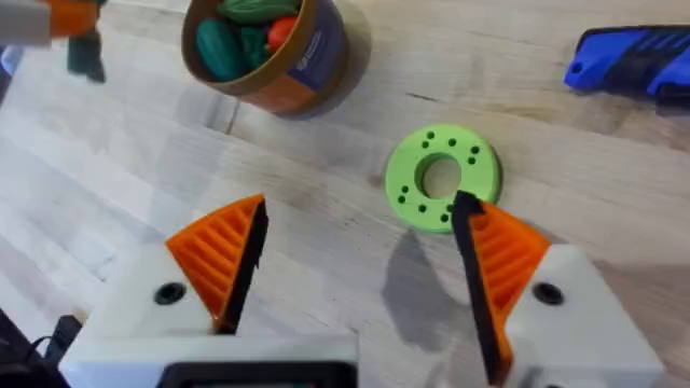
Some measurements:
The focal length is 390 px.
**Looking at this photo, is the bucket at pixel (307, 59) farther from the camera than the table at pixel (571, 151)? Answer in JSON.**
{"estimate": true}

